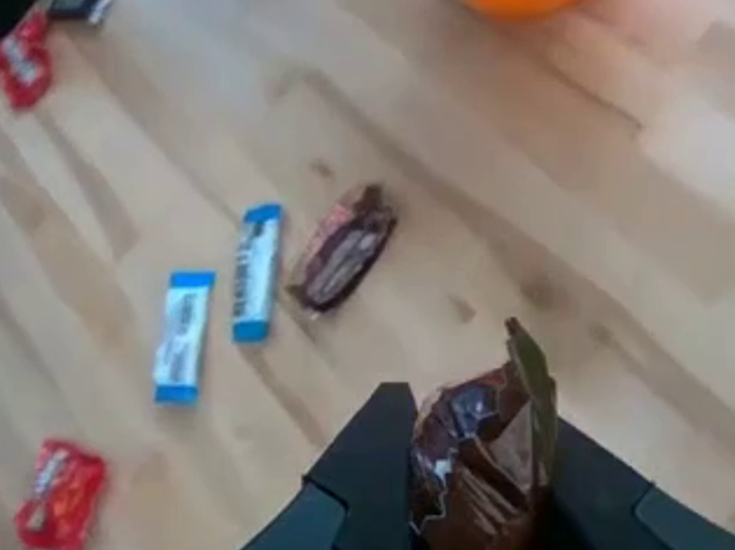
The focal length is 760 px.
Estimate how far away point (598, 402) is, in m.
0.412
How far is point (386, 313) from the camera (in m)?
0.475
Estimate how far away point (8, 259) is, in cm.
62.5
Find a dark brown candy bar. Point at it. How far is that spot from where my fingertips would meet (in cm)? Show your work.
Where the fingertips would meet: pixel (477, 431), depth ≈ 10.9 cm
Dark brown candy bar: pixel (353, 234), depth ≈ 47.6 cm
Ahead = object depth − fingertip depth = 47.6 − 10.9 = 36.7 cm
Right of the fingertips ≈ -4.2 cm
Down from the fingertips ≈ -6.1 cm
Straight-line distance = √(ahead² + right² + down²) = √(36.7² + (-4.2)² + (-6.1)²) = 37.4 cm
